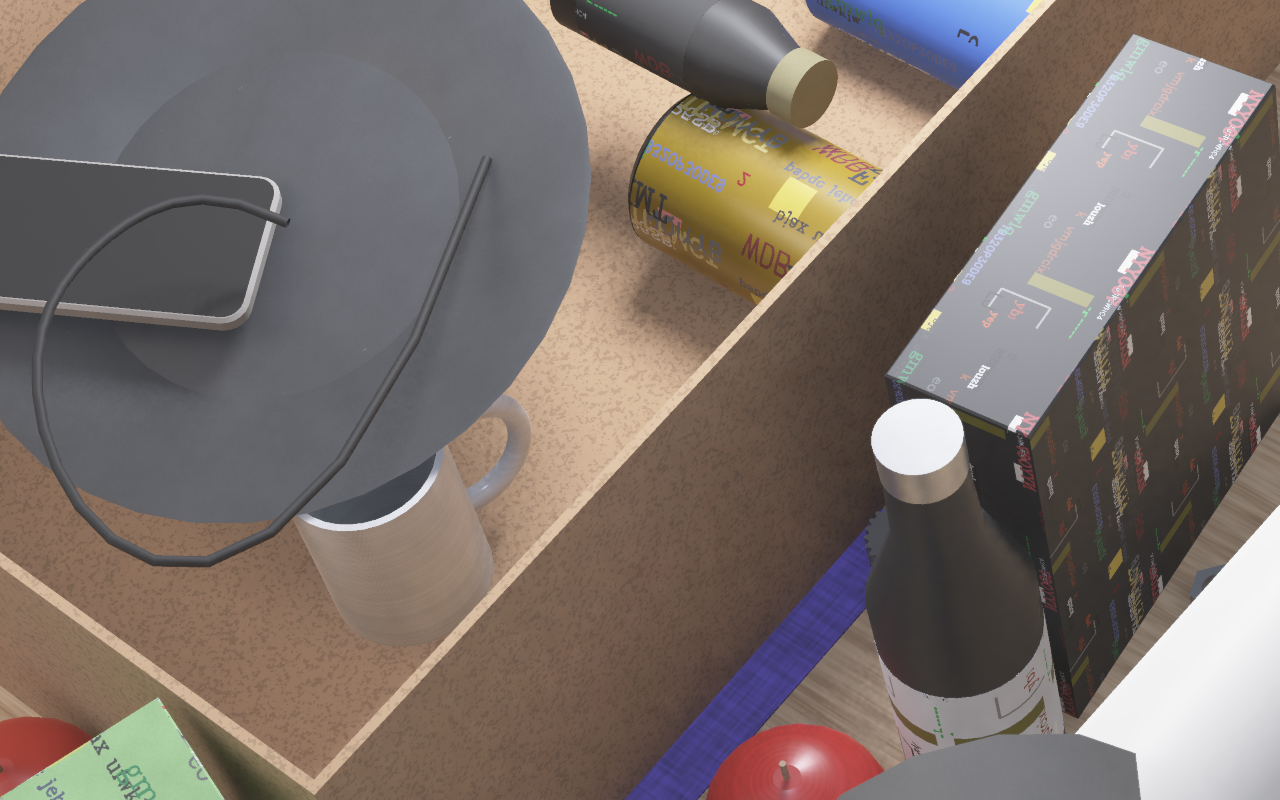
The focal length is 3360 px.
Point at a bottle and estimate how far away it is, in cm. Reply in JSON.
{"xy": [952, 596], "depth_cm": 112.9}
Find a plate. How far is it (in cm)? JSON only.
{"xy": [347, 259], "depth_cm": 134.7}
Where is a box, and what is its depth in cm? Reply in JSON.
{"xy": [1118, 342], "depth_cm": 116.6}
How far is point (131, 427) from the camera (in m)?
1.33
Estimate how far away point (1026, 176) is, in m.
1.32
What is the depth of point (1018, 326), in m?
1.16
